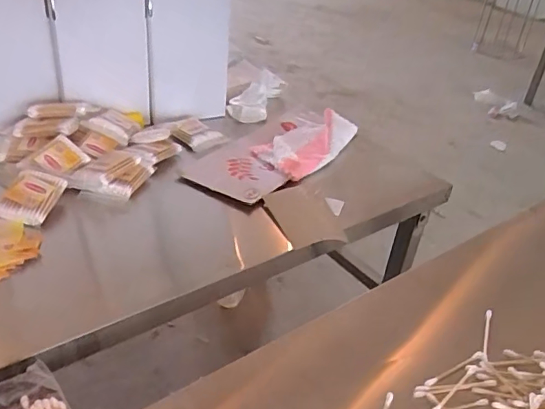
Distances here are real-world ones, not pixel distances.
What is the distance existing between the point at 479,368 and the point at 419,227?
0.38 meters

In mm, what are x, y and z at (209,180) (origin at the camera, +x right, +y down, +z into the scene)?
(-87, -34, 684)

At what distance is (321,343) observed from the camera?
175.0 centimetres

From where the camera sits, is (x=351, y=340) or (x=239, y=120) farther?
(x=351, y=340)

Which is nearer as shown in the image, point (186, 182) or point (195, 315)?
point (186, 182)

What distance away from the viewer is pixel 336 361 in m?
1.71

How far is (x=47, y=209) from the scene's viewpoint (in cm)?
58.1

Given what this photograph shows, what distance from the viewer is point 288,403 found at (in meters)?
1.69

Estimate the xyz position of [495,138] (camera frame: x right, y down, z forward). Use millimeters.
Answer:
(1007, -300, 2231)

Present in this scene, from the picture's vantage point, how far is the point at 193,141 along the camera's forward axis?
778mm

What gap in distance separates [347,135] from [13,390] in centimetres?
61.0

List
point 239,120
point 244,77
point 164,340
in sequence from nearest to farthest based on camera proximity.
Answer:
1. point 239,120
2. point 244,77
3. point 164,340

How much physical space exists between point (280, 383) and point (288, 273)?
1.988 ft

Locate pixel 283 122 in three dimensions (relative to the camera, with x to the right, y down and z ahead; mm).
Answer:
(19, -146, 880)

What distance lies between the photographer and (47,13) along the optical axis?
0.69 meters

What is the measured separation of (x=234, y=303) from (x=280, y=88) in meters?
0.49

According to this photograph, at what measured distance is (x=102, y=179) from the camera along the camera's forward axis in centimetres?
61.4

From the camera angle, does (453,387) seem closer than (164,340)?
Yes

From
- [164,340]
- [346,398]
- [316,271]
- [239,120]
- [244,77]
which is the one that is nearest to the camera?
[239,120]

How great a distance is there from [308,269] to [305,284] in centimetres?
4.9

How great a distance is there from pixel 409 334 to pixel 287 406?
47.9cm

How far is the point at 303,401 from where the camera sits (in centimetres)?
167.4

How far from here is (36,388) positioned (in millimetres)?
369
